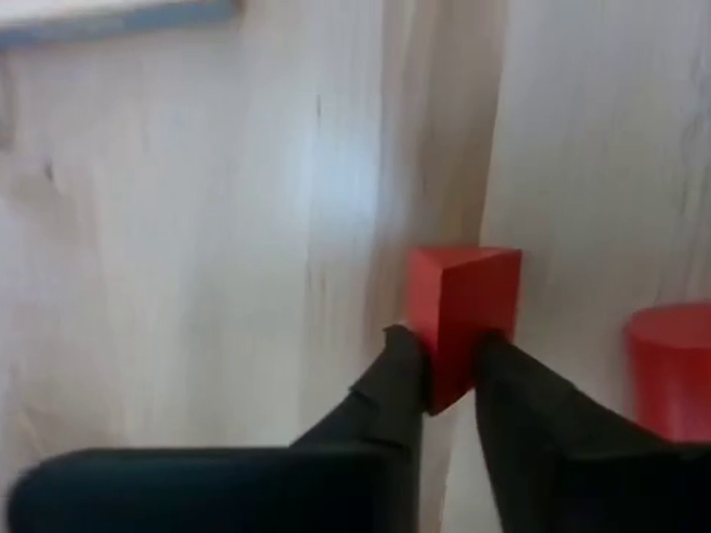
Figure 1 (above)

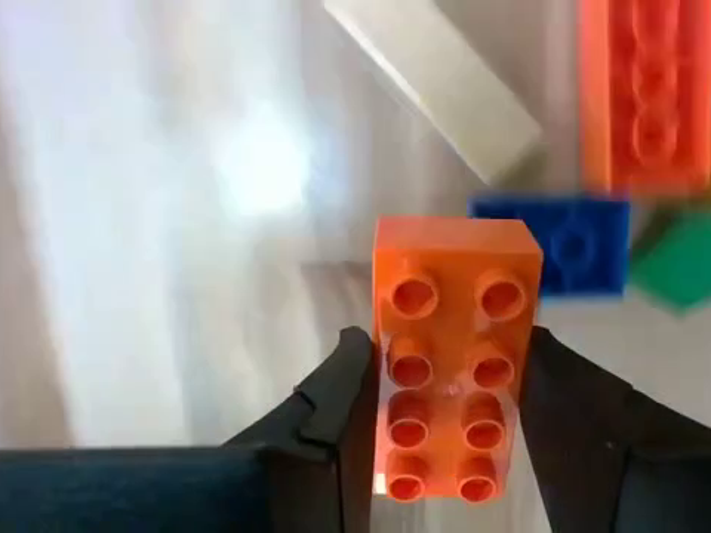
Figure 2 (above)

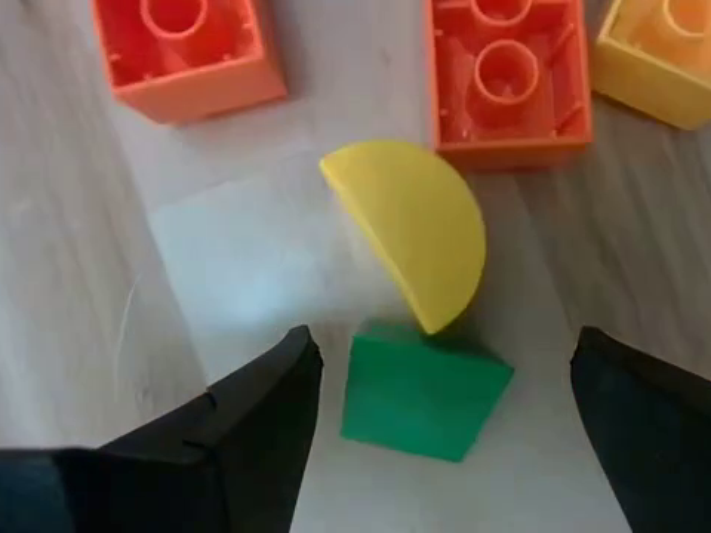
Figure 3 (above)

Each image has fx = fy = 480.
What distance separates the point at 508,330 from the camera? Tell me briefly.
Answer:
4.4 inches.
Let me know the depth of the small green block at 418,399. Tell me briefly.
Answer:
3.7 inches from the camera.
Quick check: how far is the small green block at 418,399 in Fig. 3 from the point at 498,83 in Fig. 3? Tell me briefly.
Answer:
About 2.6 inches apart.
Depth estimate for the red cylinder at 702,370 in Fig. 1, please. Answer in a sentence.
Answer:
Its depth is about 3.6 inches.
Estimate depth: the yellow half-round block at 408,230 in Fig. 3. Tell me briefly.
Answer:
About 3.4 inches.
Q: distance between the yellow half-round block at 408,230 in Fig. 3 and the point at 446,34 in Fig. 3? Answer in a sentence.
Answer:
The distance is about 1.7 inches.
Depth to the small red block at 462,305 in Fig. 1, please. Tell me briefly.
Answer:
Somewhere near 3.8 inches.
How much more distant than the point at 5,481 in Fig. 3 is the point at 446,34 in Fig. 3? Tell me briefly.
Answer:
Approximately 2.3 inches.
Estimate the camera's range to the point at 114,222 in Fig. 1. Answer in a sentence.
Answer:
I'd say 4.9 inches.
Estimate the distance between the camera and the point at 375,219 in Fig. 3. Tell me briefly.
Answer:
About 3.4 inches.
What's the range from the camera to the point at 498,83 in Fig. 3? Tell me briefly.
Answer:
3.9 inches.
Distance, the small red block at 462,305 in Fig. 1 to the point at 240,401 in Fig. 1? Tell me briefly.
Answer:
2.7 inches
